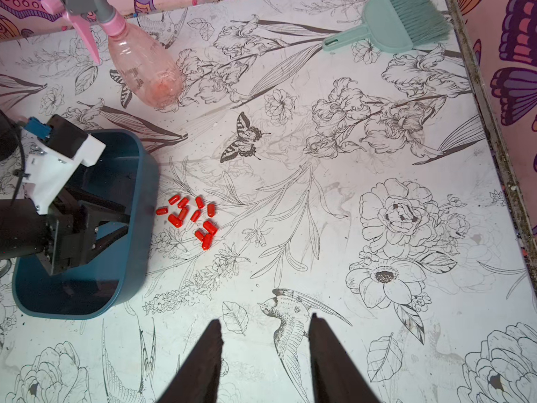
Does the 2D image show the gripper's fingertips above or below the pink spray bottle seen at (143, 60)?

below

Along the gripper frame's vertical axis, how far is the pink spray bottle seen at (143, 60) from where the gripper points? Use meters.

0.102 meters up

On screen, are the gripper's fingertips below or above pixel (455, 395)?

above

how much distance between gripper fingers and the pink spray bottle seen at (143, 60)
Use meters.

0.401 meters

